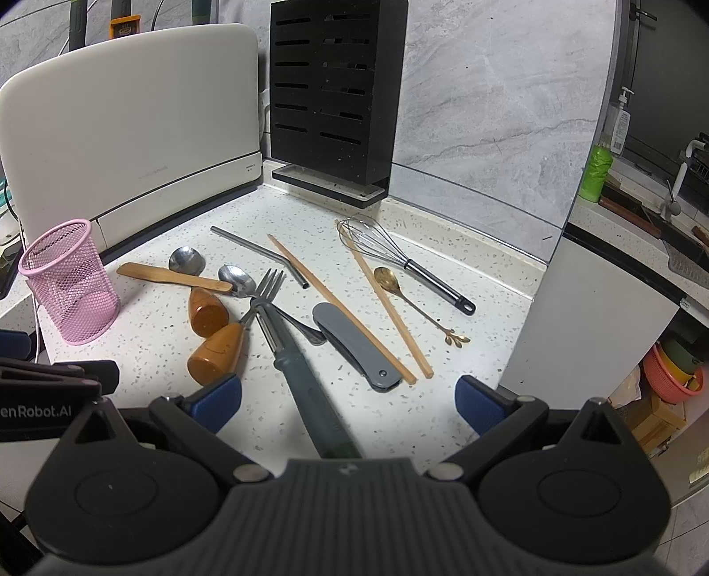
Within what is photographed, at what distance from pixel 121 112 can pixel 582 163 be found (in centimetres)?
49.4

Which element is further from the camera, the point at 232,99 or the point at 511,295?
the point at 232,99

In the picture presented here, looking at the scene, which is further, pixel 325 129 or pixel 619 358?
pixel 619 358

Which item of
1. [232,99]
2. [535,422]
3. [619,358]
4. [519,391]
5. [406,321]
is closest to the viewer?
[535,422]

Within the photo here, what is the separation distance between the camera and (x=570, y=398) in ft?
2.925

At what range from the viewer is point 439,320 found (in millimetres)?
303

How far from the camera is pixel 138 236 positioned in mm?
377

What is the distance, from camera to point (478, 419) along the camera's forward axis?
111 millimetres

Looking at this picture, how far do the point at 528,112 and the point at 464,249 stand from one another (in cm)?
17.2

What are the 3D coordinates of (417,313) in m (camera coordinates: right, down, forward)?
(0.064, 0.014, 0.310)

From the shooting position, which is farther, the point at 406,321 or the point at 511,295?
the point at 511,295

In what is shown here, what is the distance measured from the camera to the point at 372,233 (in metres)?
0.414

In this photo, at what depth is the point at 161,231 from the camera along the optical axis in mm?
401

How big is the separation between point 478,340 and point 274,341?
18.1 cm

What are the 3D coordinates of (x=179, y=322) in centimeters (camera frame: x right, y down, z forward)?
(-16.0, 2.3, 28.2)

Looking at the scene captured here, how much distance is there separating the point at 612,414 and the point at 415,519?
0.066m

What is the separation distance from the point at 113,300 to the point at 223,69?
0.327 metres

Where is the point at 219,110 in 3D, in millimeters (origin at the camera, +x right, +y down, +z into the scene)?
(-181, -259, 380)

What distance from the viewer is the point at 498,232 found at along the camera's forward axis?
339 millimetres

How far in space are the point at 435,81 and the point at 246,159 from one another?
0.306 meters

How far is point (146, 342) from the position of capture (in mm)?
261

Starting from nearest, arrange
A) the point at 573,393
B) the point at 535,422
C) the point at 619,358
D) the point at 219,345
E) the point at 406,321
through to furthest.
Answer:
1. the point at 535,422
2. the point at 219,345
3. the point at 406,321
4. the point at 619,358
5. the point at 573,393

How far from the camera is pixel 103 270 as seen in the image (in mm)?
263
